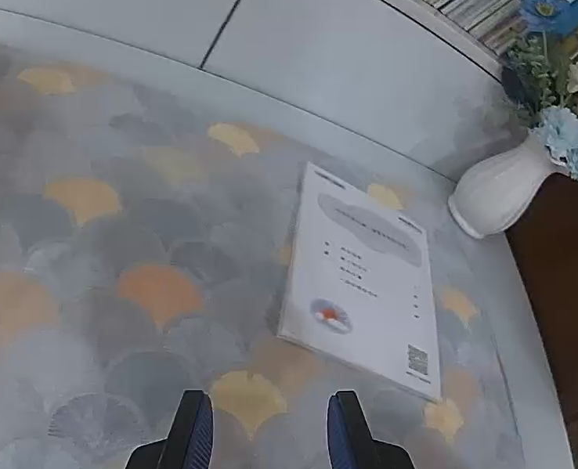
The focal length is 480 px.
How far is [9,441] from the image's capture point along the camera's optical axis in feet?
0.67

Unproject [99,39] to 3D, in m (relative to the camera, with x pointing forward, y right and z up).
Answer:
(0.458, -0.199, 0.213)

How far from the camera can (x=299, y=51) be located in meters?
0.52

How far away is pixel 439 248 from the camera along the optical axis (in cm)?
54.4

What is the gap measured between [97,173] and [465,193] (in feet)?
1.49

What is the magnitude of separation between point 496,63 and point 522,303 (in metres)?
0.32

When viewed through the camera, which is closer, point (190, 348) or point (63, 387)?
point (63, 387)

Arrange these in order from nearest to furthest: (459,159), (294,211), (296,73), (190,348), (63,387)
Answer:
1. (63,387)
2. (190,348)
3. (294,211)
4. (296,73)
5. (459,159)

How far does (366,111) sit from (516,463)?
17.29 inches

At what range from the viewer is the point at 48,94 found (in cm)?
36.9

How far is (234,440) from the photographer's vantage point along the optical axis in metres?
0.27

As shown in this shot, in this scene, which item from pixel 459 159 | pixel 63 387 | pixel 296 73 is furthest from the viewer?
pixel 459 159

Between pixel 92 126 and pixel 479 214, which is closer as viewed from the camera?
pixel 92 126

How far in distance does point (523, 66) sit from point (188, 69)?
39.4 cm

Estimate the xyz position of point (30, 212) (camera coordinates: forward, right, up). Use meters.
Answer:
(0.291, -0.172, 0.018)

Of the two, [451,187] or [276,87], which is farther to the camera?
[451,187]

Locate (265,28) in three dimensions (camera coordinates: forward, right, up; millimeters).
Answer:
(489, -24, 224)

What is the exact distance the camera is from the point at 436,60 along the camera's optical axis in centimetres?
53.2

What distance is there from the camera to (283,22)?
48.5 centimetres

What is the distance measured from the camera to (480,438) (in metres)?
0.39

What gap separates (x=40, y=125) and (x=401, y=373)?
0.35 meters

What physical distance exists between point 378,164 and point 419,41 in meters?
0.16

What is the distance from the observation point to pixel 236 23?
48.0 centimetres
